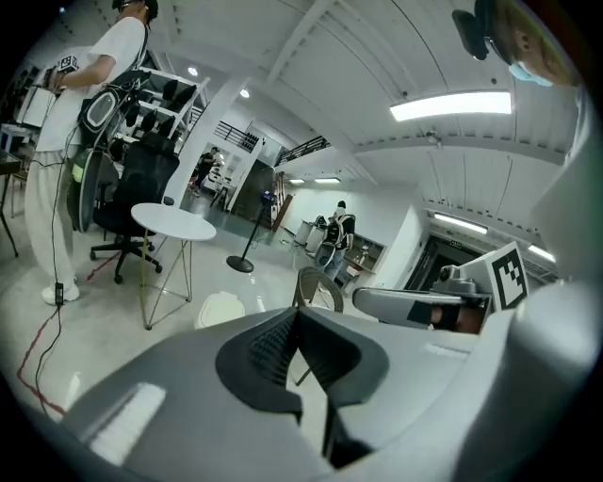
does the spot at (x=284, y=124) sit closer to the lens than the round white table at (x=173, y=221) does
Answer in JSON.
Answer:
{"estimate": false}
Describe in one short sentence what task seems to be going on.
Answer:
People wearing backpacks and carrying gear seem to be testing or recording with hand-held equipment in a large indoor workspace.
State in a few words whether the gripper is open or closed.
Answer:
Slightly open, with fingertips close together
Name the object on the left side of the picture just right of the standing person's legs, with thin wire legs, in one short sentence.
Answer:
It is a small round white table.
Where along the depth axis is the spot at (x=238, y=305), counting from the camera? Report lengths in cm. Answer in JSON.
Answer:
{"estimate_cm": 69}
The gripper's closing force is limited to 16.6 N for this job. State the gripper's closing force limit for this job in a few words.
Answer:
16.6 N
What's the z-distance of the spot at (x=295, y=124) from the camera? Report lengths in cm. Answer in JSON.
Answer:
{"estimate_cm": 640}
